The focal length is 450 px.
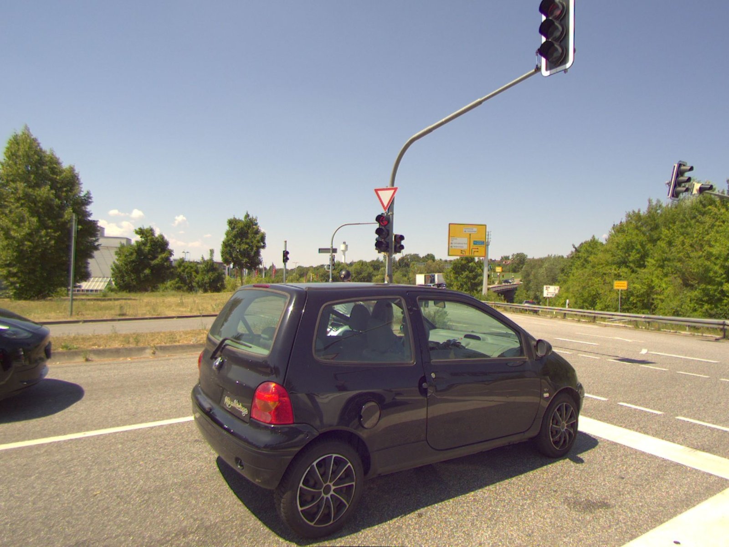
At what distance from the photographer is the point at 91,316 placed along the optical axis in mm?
13697

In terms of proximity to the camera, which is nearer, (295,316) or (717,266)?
(295,316)

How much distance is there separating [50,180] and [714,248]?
37446 millimetres

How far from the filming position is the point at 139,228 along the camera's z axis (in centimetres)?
4096

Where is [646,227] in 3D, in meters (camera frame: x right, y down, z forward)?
(25.41, -3.95, 40.80)

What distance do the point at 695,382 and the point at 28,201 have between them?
28.9 m

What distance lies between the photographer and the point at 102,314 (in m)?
14.1

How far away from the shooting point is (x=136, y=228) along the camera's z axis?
40.8 m

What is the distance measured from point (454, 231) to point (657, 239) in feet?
62.7

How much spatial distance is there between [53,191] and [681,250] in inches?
1529

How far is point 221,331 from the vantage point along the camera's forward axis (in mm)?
3192

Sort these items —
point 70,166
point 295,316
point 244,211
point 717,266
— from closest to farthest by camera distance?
point 295,316 < point 70,166 < point 717,266 < point 244,211

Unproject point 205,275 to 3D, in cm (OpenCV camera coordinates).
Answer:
(-1842, 25, 5175)

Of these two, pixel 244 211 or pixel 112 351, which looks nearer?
pixel 112 351

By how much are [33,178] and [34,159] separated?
0.97 m

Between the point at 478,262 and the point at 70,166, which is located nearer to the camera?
the point at 70,166

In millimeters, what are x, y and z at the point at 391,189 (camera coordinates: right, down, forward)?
(847, -2540, 14133)

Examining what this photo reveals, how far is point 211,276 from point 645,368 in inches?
1958

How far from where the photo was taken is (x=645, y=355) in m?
10.3

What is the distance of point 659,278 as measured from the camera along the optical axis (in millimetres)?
36006

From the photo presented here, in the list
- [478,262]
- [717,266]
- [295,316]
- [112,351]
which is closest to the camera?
[295,316]

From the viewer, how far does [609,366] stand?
8.50 meters

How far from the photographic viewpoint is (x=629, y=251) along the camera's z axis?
39.2m
